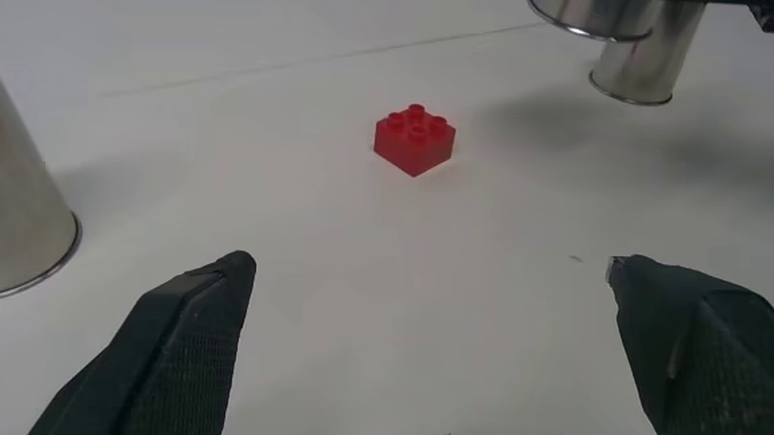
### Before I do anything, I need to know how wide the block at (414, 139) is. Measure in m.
approximately 0.040 metres

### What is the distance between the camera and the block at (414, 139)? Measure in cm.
approximately 26.7 centimetres

